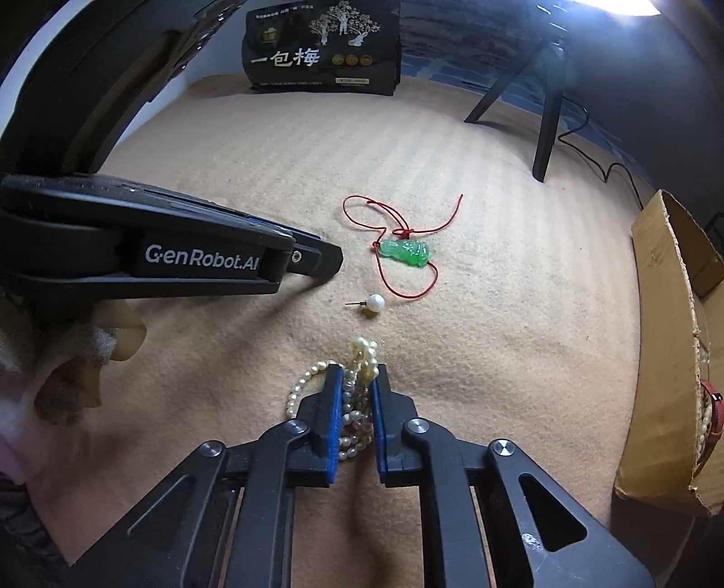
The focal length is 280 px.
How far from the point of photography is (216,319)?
0.140 metres

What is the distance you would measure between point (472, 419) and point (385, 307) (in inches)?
2.78

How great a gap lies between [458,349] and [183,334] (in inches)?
5.83

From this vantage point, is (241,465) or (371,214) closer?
(241,465)

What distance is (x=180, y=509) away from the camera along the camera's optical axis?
4.2 centimetres

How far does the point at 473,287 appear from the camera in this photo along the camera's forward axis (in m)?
0.147

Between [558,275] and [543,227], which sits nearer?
[558,275]

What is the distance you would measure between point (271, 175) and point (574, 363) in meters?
0.252

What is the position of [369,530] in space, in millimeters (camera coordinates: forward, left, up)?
(89, -5, -97)

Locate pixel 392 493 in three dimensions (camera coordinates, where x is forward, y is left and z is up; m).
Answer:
(0.097, -0.015, -0.082)

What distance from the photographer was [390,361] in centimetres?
12.7

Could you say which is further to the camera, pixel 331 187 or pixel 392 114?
pixel 392 114

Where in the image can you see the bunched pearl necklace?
(358,358)

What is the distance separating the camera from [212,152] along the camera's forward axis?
0.239m

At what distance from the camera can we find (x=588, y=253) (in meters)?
0.160

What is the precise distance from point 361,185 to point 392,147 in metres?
0.068

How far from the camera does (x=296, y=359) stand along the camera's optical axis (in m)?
0.129

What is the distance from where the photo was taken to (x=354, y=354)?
0.416 feet
